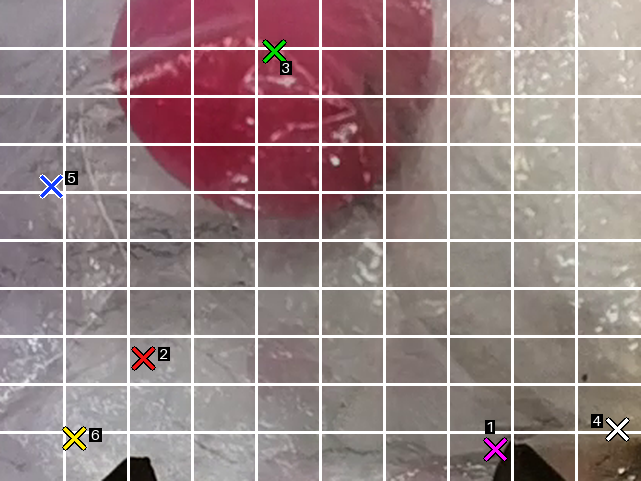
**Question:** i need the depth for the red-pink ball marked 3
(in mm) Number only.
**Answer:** 90

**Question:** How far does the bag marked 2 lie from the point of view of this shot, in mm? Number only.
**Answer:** 165

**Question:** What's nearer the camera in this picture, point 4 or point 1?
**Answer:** point 4

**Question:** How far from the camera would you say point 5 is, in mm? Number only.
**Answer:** 181

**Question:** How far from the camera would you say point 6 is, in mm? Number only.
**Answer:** 169

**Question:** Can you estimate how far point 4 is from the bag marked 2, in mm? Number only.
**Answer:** 140

